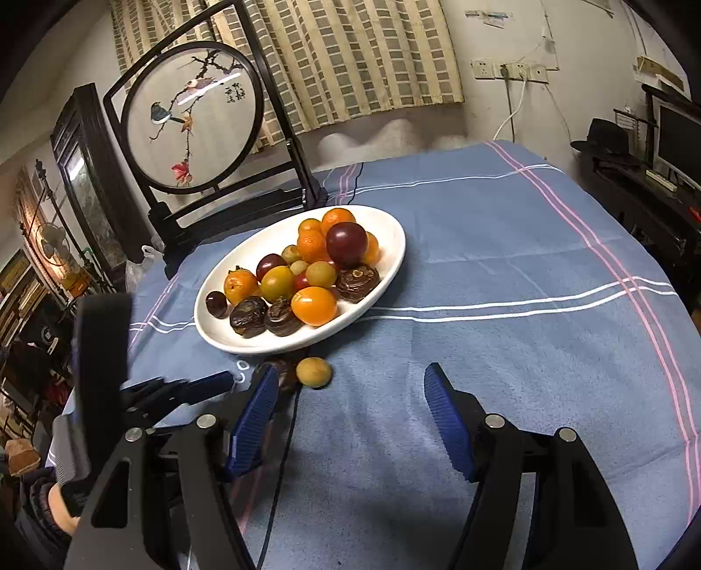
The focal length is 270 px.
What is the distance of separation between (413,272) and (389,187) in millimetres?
255

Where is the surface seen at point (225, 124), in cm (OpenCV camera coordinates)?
(-21.6, -29.8, 35.6)

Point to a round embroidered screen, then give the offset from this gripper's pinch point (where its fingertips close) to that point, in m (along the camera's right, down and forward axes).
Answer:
(192, 118), offset (-0.279, -0.351, 0.202)

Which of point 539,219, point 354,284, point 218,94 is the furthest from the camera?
point 218,94

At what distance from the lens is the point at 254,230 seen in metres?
0.485

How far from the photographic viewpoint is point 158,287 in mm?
456

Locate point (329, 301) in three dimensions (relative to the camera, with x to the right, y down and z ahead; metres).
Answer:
(-0.019, 0.003, 0.227)

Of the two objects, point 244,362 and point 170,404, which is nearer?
point 170,404

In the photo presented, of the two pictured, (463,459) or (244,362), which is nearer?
(463,459)

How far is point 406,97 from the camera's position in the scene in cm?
68.9

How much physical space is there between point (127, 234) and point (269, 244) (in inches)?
55.90

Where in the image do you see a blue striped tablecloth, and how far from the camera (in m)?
(503, 272), 0.235 m

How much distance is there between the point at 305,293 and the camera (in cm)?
22.8

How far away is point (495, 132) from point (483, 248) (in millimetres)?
929

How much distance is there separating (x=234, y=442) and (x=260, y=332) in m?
0.199

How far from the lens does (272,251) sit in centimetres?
37.5

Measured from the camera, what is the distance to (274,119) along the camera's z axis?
2.586 feet

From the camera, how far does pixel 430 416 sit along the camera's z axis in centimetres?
16.2

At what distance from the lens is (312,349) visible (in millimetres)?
235
